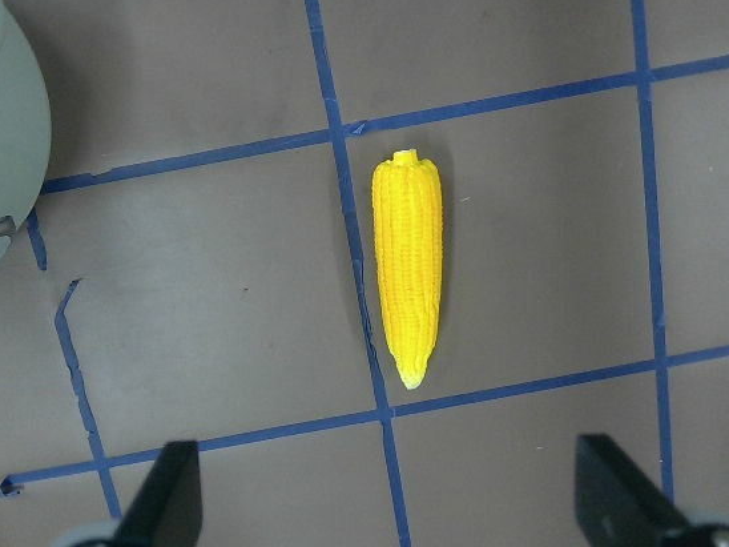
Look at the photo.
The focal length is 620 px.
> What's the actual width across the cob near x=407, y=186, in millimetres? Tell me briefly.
Width-wise, the cob near x=407, y=186 comes in at 46 mm.
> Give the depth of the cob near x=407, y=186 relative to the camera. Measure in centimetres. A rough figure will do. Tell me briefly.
From the lens, the cob near x=407, y=186 is about 44 cm away.
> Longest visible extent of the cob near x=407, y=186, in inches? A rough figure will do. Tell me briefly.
The estimate for the length of the cob near x=407, y=186 is 7 in.
